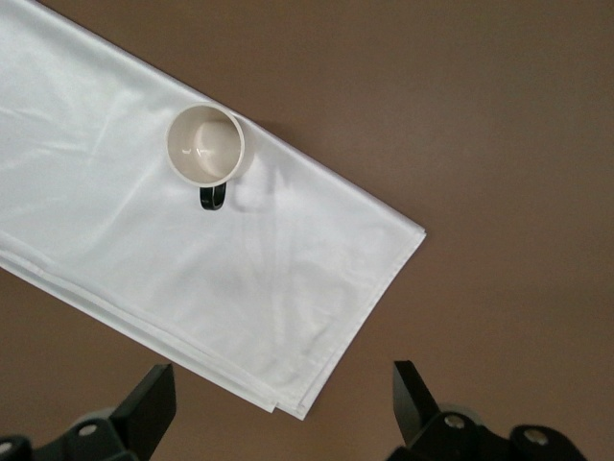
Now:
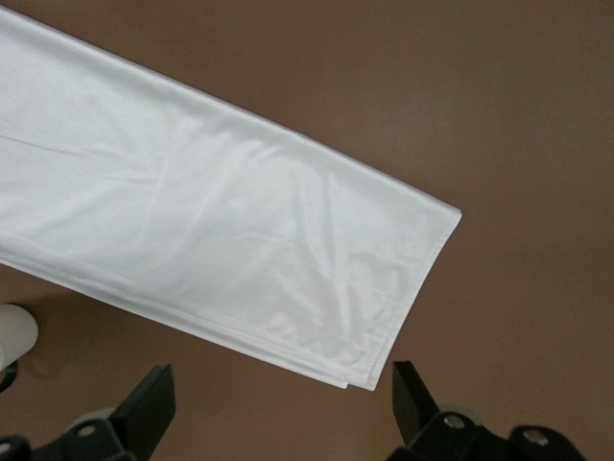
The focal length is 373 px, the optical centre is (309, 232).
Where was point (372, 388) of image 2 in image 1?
[301, 417]
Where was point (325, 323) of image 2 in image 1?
[257, 336]
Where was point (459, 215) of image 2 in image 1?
[422, 235]
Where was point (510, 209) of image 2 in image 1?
[487, 236]
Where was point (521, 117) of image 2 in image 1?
[512, 128]
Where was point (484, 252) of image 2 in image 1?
[451, 281]
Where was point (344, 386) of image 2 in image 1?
[271, 410]
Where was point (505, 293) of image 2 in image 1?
[470, 333]
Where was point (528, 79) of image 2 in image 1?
[525, 83]
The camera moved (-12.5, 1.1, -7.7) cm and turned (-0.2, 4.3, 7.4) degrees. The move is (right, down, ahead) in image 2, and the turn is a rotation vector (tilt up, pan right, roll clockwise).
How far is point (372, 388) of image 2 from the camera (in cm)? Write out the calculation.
In image 1: (301, 417)
Lens distortion: small
Corrected for the turn = (301, 417) rotated by (0.2, -4.3, -7.4) degrees = (297, 417)
Disparity in x = 297 − 372 = -75 px
Pixels from centre = 297 − 309 = -12 px
Depth = (focal length × move right − pixels from centre × move ahead) ÷ disparity = (373 × (-12.5) − (-12) × (-7.7)) ÷ (-75) = (-4662.5 − 92.4) ÷ (-75) = -4754.9 ÷ (-75) = 63.4 cm
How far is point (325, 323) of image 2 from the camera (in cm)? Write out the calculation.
In image 1: (257, 336)
Lens distortion: small
Corrected for the turn = (257, 336) rotated by (0.2, -4.3, -7.4) degrees = (242, 344)
Disparity in x = 242 − 325 = -83 px
Pixels from centre = 242 − 309 = -67 px
Depth = (focal length × move right − pixels from centre × move ahead) ÷ disparity = (373 × (-12.5) − (-67) × (-7.7)) ÷ (-83) = (-4662.5 − 515.9) ÷ (-83) = -5178.4 ÷ (-83) = 62.4 cm
